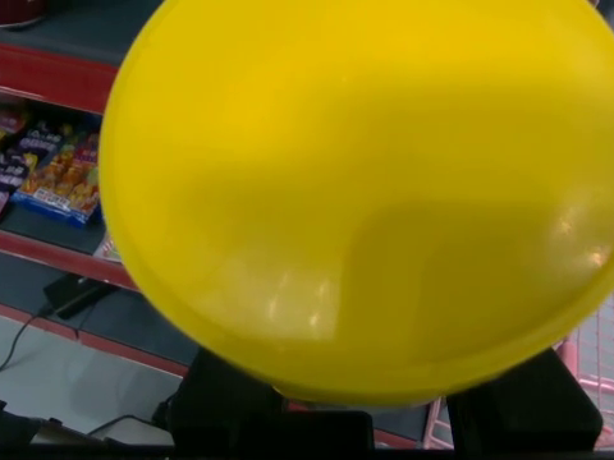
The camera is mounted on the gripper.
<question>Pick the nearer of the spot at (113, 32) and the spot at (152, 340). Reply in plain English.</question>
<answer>The spot at (113, 32) is in front.</answer>
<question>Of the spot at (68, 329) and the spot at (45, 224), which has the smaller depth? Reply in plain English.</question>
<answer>The spot at (45, 224) is in front.</answer>
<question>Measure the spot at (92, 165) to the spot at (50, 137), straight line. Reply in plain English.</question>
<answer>Straight line: 15.1 centimetres.</answer>
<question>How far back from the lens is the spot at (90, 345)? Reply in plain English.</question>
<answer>I'd say 111.3 centimetres.</answer>
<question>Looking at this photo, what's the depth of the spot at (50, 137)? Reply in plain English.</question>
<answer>Its depth is about 86.8 centimetres.</answer>
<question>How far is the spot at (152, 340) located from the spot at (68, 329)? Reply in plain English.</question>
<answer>About 22.7 centimetres, straight-line.</answer>
